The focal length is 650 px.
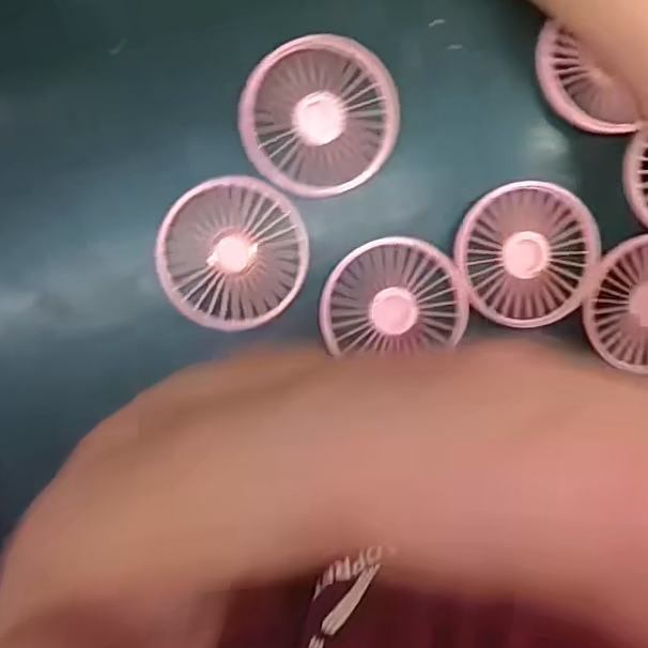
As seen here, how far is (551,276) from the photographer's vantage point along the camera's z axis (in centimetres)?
41.0

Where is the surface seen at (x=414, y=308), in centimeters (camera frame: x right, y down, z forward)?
(5.6, -1.0, 40.3)

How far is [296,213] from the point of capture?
0.39 meters

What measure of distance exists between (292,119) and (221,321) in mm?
128

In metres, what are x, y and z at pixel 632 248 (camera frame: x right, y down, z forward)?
(0.195, -0.048, 0.407)

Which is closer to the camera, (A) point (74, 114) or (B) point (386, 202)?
(B) point (386, 202)

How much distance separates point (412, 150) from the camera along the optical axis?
1.289ft

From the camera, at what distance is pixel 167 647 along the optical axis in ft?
0.33

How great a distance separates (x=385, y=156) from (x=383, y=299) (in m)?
0.09

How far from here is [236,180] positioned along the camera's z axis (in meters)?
0.38

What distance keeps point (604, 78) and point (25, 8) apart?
1.205 feet

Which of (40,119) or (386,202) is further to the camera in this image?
(40,119)

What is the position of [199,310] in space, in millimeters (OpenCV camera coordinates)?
(-74, -8, 385)

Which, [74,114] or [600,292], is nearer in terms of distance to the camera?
[600,292]

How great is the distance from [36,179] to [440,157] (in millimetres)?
264

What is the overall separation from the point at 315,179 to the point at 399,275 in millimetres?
78

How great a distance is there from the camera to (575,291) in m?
0.41

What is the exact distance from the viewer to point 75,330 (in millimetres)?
455

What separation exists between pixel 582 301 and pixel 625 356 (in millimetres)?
48

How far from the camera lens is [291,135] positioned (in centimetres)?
38.6

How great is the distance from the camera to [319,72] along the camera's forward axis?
0.38 metres
